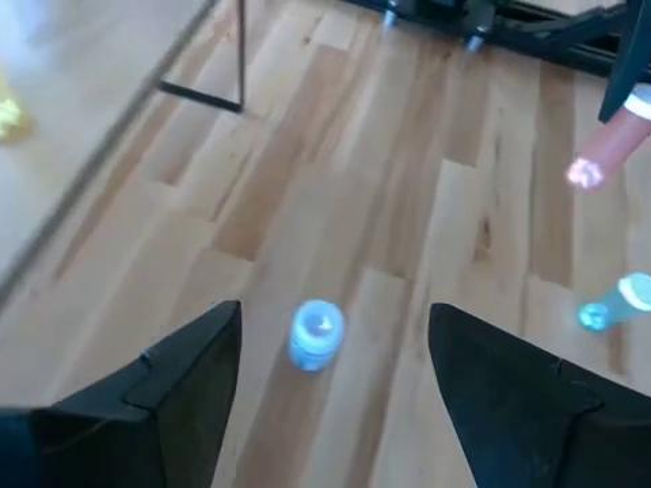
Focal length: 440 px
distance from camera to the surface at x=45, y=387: 11.4 in
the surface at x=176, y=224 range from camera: 14.4 in
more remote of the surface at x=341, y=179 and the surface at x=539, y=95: the surface at x=539, y=95
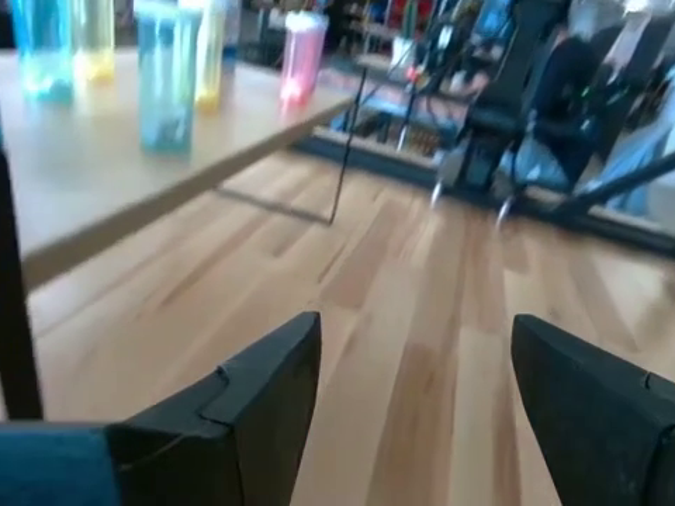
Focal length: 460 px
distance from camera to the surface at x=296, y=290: 15.8 in
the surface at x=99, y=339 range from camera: 12.3 in
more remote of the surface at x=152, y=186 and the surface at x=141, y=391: the surface at x=141, y=391
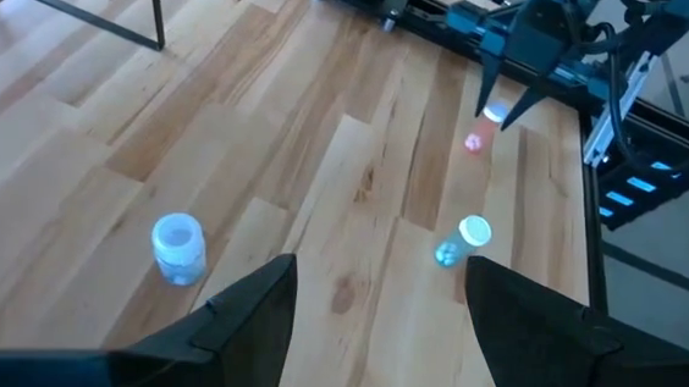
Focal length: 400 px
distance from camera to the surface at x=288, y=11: 20.4 in
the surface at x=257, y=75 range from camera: 17.6 in
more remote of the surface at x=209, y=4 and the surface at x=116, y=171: the surface at x=209, y=4
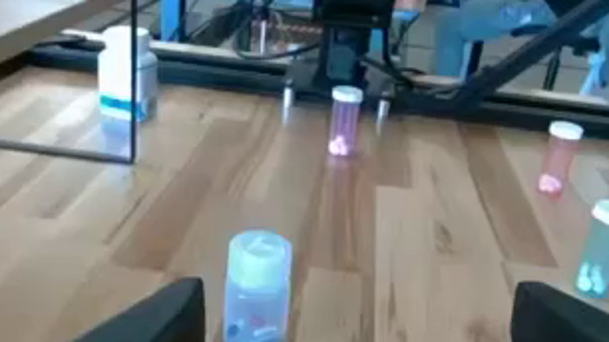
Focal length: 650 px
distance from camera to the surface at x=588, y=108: 30.1 in
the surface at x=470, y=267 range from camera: 17.4 in
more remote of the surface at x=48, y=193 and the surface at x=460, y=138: the surface at x=460, y=138
